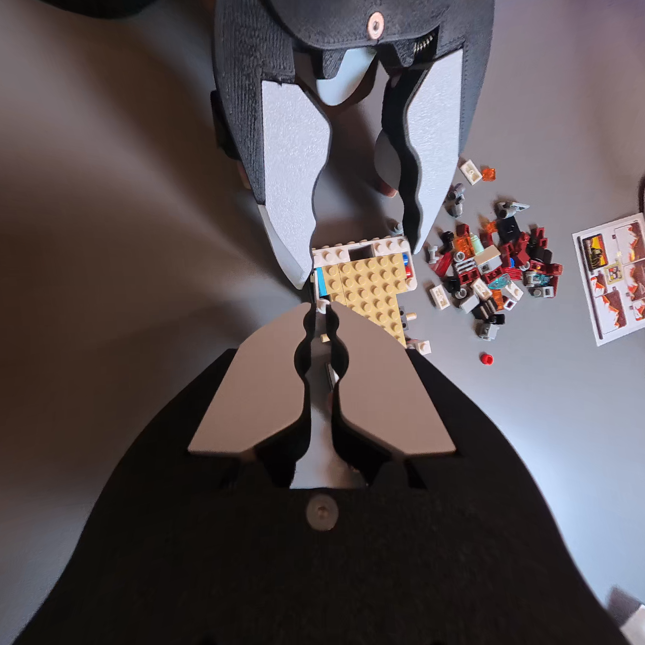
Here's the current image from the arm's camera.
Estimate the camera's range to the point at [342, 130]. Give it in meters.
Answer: 0.176
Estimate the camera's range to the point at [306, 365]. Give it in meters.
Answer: 0.106
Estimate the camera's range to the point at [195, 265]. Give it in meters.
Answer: 0.154
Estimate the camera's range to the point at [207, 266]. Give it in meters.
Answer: 0.155
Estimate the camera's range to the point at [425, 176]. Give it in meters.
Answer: 0.132
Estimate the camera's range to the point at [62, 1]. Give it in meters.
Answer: 0.135
